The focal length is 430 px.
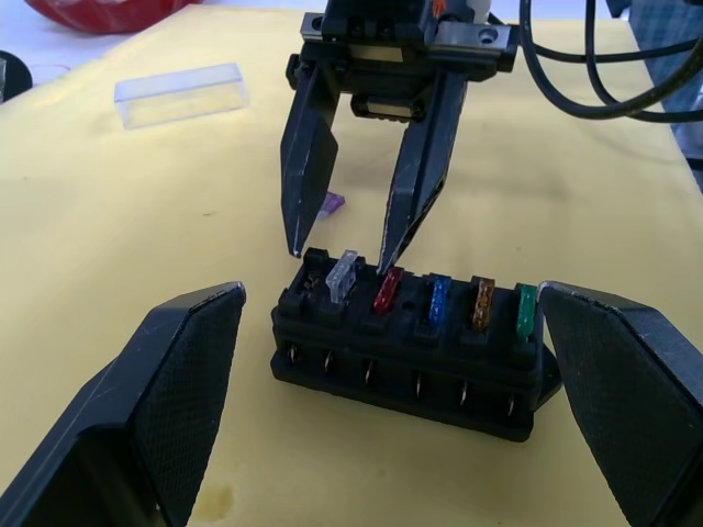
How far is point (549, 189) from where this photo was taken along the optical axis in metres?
0.248

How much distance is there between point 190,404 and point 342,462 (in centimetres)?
9.1

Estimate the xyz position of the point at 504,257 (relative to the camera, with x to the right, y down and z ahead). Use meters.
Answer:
(0.073, -0.003, 0.210)

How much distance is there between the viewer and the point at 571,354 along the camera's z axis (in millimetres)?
89

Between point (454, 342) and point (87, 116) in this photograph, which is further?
point (87, 116)

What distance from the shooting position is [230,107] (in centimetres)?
33.5

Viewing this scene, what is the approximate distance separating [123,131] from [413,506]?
318 millimetres

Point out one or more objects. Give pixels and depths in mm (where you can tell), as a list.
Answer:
- clear cover (181, 93)
- fuse box (412, 340): 144 mm
- purple fuse (335, 204): 243 mm

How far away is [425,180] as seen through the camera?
15.0 cm

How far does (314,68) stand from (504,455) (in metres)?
0.157

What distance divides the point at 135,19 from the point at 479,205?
51.2 cm

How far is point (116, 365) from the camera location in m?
0.065

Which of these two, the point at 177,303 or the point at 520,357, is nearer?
the point at 177,303

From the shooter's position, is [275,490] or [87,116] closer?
[275,490]

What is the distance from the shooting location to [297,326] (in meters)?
0.154

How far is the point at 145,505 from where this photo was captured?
0.205 ft

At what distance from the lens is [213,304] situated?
85 millimetres

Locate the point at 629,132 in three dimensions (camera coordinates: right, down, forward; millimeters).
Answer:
(185, -89, 288)
